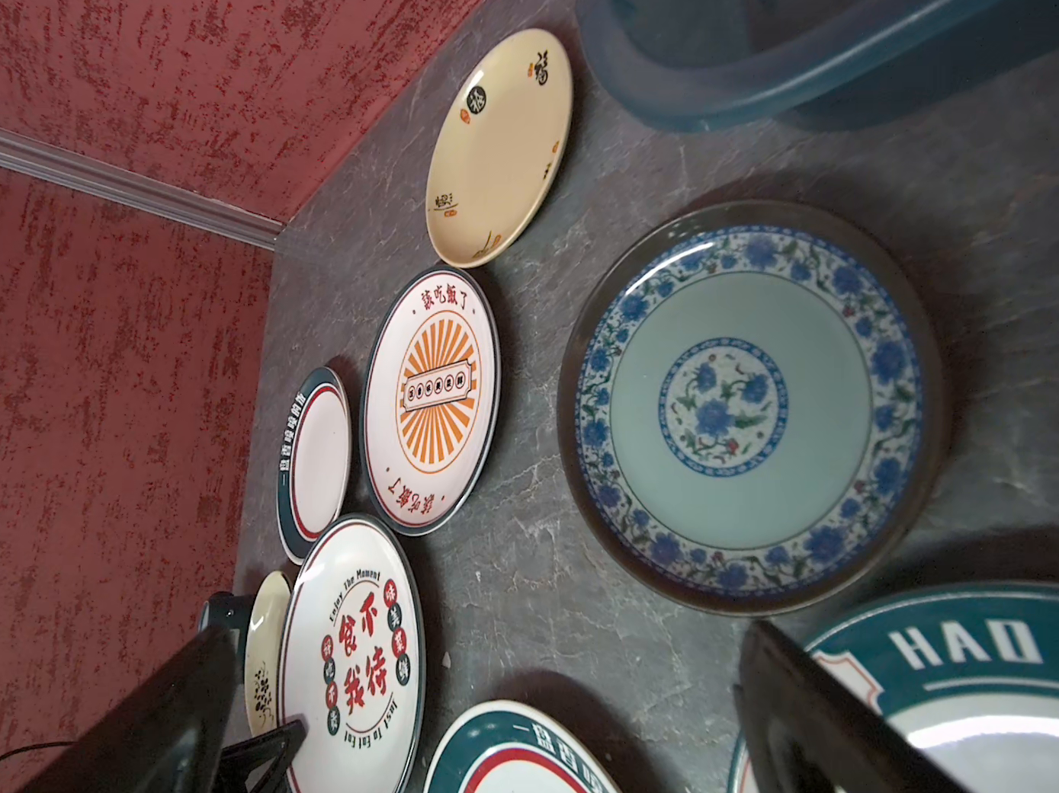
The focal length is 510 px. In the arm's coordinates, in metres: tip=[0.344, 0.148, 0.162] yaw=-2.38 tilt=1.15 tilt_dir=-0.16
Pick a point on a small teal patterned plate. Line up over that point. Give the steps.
Small teal patterned plate: pixel (746, 405)
Going straight down, the gripper lands at: (791, 612)
Offset right in the image ≈ -0.007 m
Offset up in the image ≈ 0.070 m
Image right, in the arm's axes = (cos(yaw), sin(yaw)) = (cos(-2.38), sin(-2.38)) = (-0.724, -0.690)
Image up, in the arm's axes = (-sin(yaw), cos(yaw)) = (0.690, -0.724)
Move = offset right × image right + offset up × image up = -0.007 × (-0.724, -0.690) + 0.070 × (0.690, -0.724) = (0.053, -0.046) m
Goal = tip + move = (0.344, 0.148) + (0.053, -0.046) = (0.397, 0.102) m
Length of the move = √(0.053² + (-0.046)²) = 0.070 m
Lined up already (within 0.02 m)? 0.070 ≥ 0.02, so no
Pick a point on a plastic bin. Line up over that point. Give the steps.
Plastic bin: pixel (826, 70)
Going straight down, the gripper lands at: (791, 612)
Offset right in the image ≈ 0.062 m
Offset up in the image ≈ 0.119 m
Image right, in the arm's axes = (cos(yaw), sin(yaw)) = (cos(-2.38), sin(-2.38)) = (-0.724, -0.690)
Image up, in the arm's axes = (-sin(yaw), cos(yaw)) = (0.690, -0.724)
Move = offset right × image right + offset up × image up = 0.062 × (-0.724, -0.690) + 0.119 × (0.690, -0.724) = (0.037, -0.129) m
Goal = tip + move = (0.344, 0.148) + (0.037, -0.129) = (0.381, 0.019) m
Length of the move = √(0.037² + (-0.129)²) = 0.134 m
Lined up already (within 0.02 m)? 0.134 ≥ 0.02, so no
